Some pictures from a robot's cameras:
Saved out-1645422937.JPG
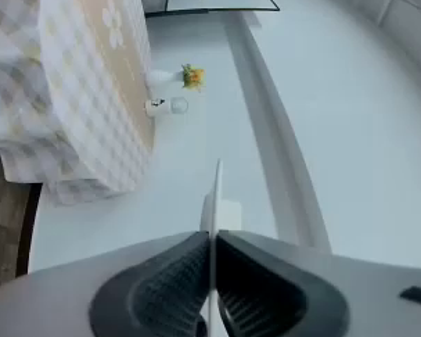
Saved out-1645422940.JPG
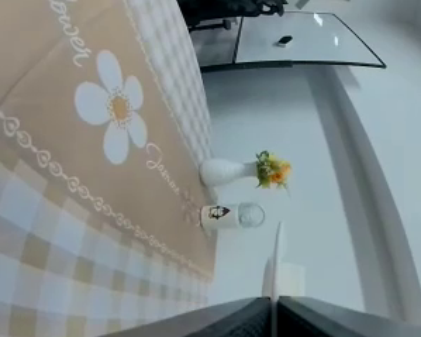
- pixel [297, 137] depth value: 112 centimetres
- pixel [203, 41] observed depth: 164 centimetres
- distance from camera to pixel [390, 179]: 67 centimetres
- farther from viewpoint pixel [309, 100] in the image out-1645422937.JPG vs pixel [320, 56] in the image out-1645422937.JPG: Pixel [320, 56] in the image out-1645422937.JPG
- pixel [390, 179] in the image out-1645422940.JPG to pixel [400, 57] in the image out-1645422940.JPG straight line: 149 centimetres
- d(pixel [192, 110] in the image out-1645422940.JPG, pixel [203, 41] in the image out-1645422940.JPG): 123 centimetres
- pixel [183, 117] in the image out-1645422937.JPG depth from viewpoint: 121 centimetres
